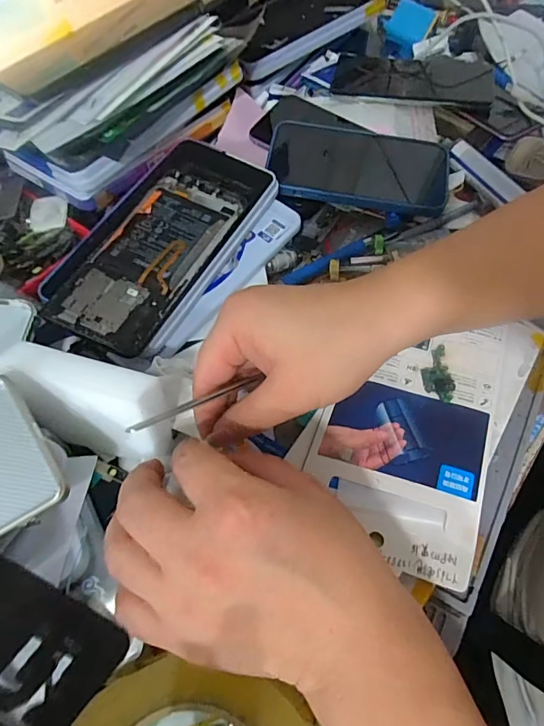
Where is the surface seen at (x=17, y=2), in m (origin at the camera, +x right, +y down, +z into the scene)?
(-0.186, -0.268, 0.366)

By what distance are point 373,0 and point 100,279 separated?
1.384ft

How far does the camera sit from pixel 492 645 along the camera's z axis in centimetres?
37.6

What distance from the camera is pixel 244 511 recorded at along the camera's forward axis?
6.93 inches

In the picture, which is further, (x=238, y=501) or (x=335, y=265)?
(x=335, y=265)

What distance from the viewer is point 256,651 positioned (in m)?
0.18

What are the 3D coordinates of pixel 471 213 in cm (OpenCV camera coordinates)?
(18.3, -13.5, 38.5)

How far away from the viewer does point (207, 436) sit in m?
0.27

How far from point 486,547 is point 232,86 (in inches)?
16.88

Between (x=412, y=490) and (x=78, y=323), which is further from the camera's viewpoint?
(x=78, y=323)

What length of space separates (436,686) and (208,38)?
1.521 feet

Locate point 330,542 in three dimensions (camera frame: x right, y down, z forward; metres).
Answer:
(0.026, 0.077, 0.184)

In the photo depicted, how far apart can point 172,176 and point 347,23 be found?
27.7 centimetres

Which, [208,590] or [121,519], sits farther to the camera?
[121,519]

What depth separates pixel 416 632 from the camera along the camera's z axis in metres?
0.18

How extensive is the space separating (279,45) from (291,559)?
1.660 feet

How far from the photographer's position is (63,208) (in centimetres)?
39.3

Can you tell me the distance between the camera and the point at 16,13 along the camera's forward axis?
368 millimetres

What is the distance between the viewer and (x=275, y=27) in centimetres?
52.0

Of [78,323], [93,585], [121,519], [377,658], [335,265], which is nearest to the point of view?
[377,658]

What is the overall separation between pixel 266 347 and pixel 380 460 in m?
0.12

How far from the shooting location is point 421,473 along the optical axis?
27.3cm

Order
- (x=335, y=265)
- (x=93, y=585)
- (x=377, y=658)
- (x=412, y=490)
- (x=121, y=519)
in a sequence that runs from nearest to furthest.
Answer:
(x=377, y=658)
(x=121, y=519)
(x=93, y=585)
(x=412, y=490)
(x=335, y=265)
